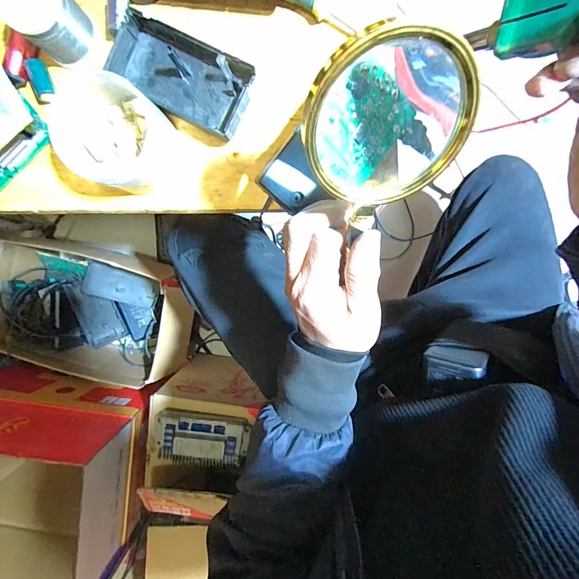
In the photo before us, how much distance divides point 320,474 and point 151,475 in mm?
497

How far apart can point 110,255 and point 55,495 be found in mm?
554

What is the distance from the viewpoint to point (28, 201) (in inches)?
13.29

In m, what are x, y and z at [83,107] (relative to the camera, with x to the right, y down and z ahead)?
(-0.180, -0.158, 0.283)

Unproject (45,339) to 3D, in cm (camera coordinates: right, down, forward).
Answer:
(-56.8, 11.7, 75.5)

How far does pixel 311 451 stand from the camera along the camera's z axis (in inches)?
10.73

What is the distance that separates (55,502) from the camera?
0.731 meters

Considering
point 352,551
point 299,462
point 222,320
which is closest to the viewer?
point 352,551

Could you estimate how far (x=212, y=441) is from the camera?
595mm

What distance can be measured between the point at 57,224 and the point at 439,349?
955 millimetres

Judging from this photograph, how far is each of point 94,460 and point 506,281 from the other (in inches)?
27.08

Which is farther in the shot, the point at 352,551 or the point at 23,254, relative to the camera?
the point at 23,254

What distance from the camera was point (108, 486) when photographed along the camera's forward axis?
573 millimetres

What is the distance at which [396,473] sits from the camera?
11.07 inches

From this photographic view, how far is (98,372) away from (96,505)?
285 millimetres

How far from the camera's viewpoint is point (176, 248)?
1.500 feet

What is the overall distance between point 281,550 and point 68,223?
93.2 cm

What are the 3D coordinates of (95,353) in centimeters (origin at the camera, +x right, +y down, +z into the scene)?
(-46.0, 15.2, 76.8)

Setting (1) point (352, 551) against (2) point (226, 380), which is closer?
(1) point (352, 551)

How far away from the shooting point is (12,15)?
0.263 meters

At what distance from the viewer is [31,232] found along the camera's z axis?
875 mm

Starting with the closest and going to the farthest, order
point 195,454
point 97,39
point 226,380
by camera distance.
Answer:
point 97,39 < point 195,454 < point 226,380

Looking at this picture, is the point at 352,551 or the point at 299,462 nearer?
the point at 352,551
